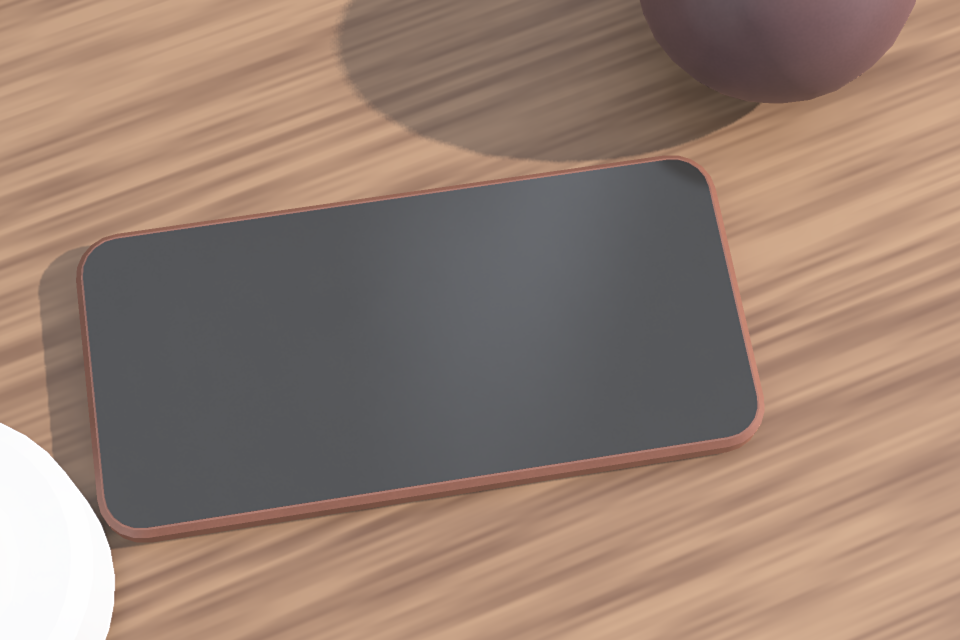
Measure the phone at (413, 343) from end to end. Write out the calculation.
Real span ≈ 15.9 cm
Edges: (87, 395), (739, 293)
Apparent span = √((739 - 87)² + (395 - 293)²) = 660 px
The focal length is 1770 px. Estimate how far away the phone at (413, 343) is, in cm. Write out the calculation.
Depth = focal length · real span / apparent span = 1770 · 15.9 / 660 = 42.6 cm
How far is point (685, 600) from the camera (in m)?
0.41
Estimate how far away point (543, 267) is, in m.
0.43
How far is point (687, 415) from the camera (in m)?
0.42
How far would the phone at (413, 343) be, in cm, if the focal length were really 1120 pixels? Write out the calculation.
Depth = focal length · real span / apparent span = 1120 · 15.9 / 660 = 27.0 cm
